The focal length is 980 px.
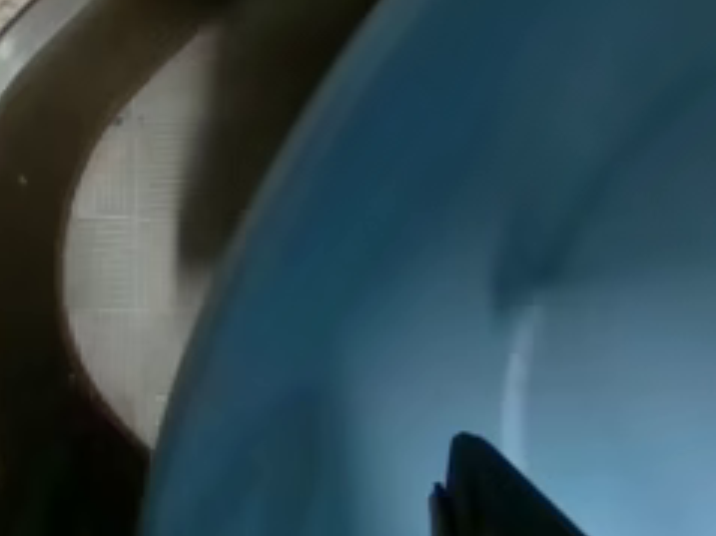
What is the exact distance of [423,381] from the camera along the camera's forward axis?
111mm

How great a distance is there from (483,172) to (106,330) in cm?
5.3

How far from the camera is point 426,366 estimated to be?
11.0 cm

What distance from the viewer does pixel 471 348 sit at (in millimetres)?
113

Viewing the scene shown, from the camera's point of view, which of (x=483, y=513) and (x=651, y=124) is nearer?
(x=483, y=513)

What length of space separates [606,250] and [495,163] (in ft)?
0.069

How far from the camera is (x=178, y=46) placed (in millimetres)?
109

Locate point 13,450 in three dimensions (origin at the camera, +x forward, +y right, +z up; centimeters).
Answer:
(12.1, -4.4, -2.3)

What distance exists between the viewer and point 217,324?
83 mm

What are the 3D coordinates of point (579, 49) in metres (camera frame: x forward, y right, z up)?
(0.099, 0.022, 0.022)

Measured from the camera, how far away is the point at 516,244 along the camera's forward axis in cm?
11.0

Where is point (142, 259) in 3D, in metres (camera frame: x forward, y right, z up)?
(0.120, -0.027, 0.001)

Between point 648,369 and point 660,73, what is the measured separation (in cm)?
3.7

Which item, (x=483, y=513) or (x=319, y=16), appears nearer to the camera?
(x=483, y=513)

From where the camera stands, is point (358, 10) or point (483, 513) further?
point (358, 10)

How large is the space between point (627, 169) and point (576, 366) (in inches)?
0.97

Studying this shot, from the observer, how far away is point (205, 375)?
84mm

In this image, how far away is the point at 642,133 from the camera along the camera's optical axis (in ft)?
0.357

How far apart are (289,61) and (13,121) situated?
3.3 centimetres

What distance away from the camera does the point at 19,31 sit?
0.105 metres
